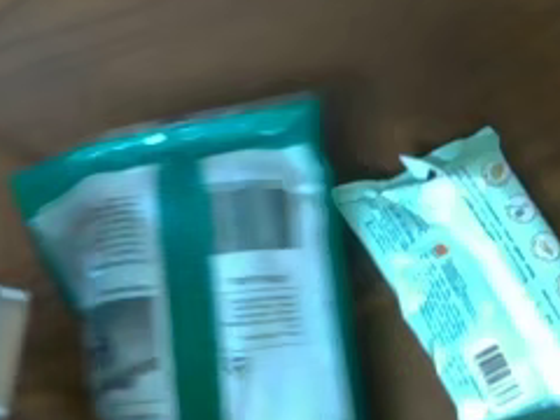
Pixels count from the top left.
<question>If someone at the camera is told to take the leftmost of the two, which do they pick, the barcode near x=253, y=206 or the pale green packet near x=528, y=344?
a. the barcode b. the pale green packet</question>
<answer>a</answer>
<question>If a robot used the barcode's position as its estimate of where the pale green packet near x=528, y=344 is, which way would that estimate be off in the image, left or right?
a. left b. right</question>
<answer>a</answer>
